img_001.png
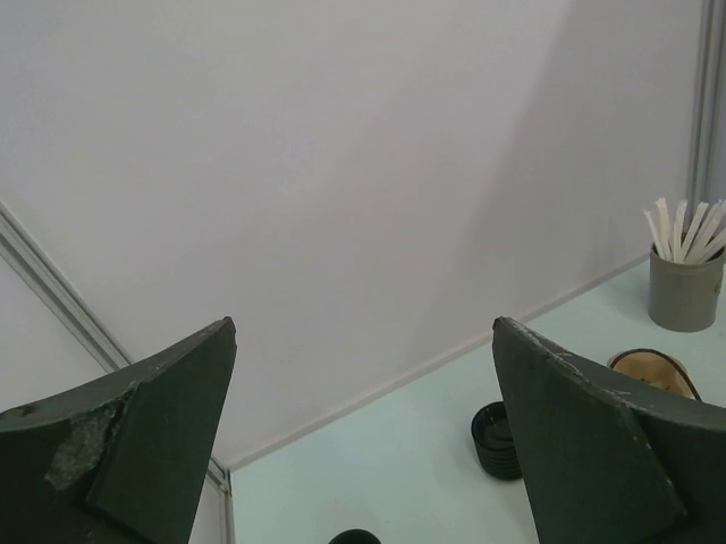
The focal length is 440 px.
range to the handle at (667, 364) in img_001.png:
68.9 cm
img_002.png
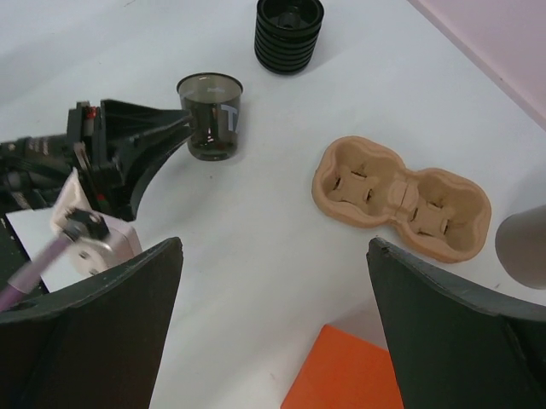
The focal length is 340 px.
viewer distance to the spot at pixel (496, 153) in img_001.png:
78.5 cm
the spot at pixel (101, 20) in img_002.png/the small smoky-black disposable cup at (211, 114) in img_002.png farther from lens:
the spot at pixel (101, 20) in img_002.png
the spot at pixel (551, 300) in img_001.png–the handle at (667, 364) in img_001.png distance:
31.1 cm
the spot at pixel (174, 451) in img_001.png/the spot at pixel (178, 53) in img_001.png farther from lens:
the spot at pixel (178, 53) in img_001.png
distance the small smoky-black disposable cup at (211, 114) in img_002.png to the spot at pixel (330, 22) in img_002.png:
29.0 cm
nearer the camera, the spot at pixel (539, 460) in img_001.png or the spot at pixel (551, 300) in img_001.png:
the spot at pixel (539, 460) in img_001.png
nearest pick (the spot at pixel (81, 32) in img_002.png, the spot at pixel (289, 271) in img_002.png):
the spot at pixel (289, 271) in img_002.png
